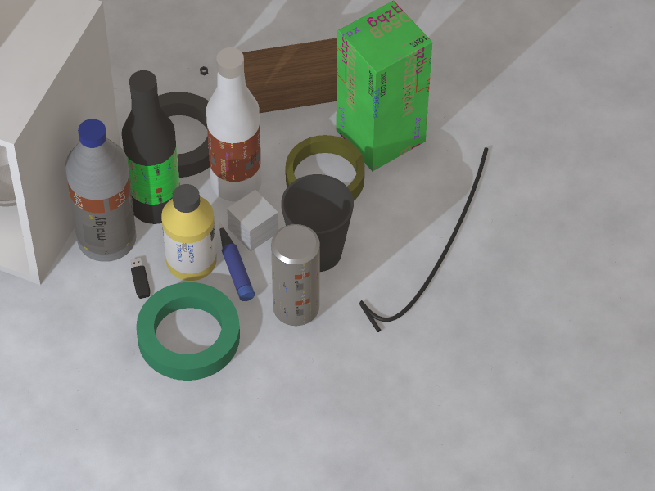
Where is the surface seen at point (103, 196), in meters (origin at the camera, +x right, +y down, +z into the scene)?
(-0.248, -0.054, 2.425)

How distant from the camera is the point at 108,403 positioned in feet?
7.957

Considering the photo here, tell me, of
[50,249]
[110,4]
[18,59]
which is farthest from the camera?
[110,4]

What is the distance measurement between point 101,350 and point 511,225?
19.67 inches

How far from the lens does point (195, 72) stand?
8.816ft

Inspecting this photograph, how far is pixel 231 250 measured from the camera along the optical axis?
2.518 metres

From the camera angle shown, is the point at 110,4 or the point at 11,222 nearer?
the point at 11,222

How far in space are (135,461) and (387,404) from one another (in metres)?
0.285

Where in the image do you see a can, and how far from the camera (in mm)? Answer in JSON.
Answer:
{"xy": [295, 274], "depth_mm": 2390}

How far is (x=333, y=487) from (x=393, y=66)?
476mm

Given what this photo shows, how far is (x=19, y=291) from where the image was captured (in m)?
2.507

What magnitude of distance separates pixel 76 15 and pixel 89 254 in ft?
0.970

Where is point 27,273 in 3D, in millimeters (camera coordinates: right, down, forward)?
(-343, 32, 2508)

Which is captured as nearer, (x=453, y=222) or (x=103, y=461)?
(x=103, y=461)

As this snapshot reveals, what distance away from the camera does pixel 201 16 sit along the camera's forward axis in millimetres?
2737

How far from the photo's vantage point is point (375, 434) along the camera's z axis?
7.893 ft

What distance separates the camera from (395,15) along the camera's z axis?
249.4 cm

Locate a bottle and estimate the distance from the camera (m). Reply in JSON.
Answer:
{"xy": [233, 131], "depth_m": 2.465}

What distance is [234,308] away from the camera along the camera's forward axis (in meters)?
2.468
